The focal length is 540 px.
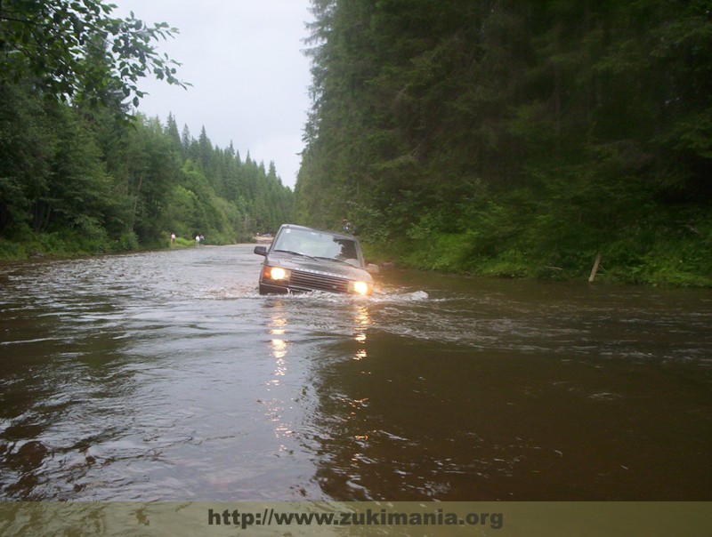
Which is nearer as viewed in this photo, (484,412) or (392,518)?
(392,518)

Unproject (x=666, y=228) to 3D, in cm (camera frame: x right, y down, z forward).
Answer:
(853, -111, 1475)

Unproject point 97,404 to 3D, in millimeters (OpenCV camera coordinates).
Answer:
(-1611, 846, 3342)

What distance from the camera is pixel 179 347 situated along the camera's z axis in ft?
16.9

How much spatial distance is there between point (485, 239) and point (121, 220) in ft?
120

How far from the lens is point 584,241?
15.5m

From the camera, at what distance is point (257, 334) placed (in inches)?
231

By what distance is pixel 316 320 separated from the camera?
6863 millimetres

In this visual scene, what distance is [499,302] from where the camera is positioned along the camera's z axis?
972 cm

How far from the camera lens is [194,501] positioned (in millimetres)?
2160

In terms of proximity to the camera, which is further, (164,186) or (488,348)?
(164,186)

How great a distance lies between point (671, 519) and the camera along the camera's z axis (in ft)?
6.93

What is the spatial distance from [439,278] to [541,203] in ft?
12.3

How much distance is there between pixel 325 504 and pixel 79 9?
6.33 meters

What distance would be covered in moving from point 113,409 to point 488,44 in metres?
20.3

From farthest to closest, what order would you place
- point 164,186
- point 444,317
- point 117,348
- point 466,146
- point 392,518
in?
point 164,186 → point 466,146 → point 444,317 → point 117,348 → point 392,518

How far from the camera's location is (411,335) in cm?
619

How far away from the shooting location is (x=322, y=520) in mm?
2078

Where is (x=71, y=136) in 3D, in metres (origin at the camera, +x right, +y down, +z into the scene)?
(-18.68, -8.68, 35.22)

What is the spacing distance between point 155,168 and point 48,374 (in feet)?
194

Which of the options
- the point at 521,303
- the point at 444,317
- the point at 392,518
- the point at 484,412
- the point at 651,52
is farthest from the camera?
the point at 651,52

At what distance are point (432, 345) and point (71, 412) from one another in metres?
3.49
